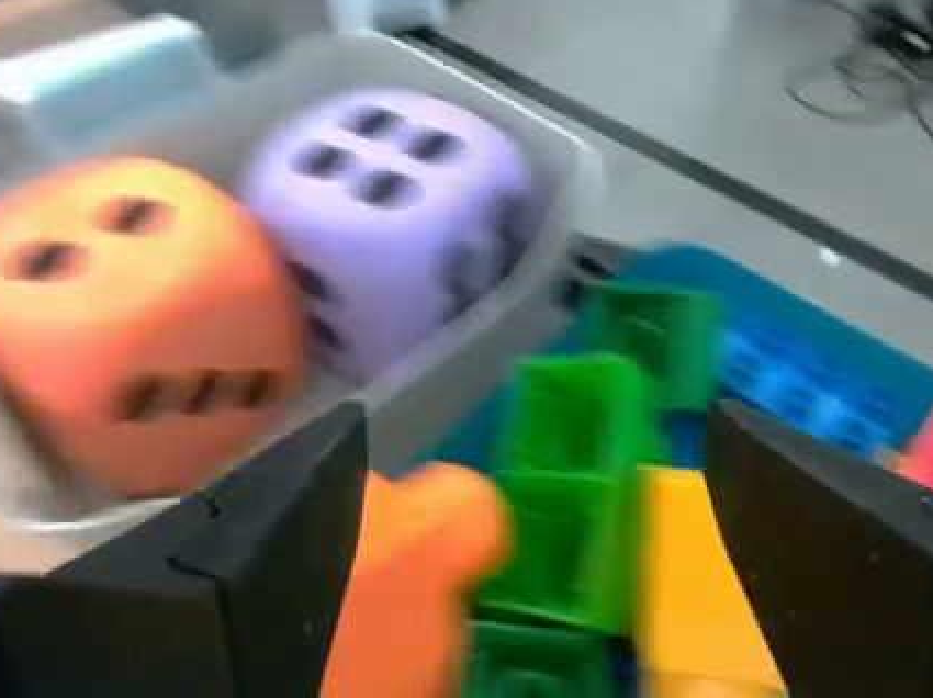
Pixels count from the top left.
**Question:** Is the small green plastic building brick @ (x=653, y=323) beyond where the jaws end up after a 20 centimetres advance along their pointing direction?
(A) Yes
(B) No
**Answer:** (B)

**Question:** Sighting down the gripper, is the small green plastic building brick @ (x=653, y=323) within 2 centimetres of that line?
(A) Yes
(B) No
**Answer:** (B)

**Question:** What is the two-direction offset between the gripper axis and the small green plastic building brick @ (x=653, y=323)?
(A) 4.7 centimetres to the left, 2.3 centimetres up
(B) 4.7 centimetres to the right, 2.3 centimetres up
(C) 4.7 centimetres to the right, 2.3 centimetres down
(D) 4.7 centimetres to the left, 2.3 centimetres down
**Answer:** (C)

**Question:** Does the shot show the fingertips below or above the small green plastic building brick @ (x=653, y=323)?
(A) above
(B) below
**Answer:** (B)

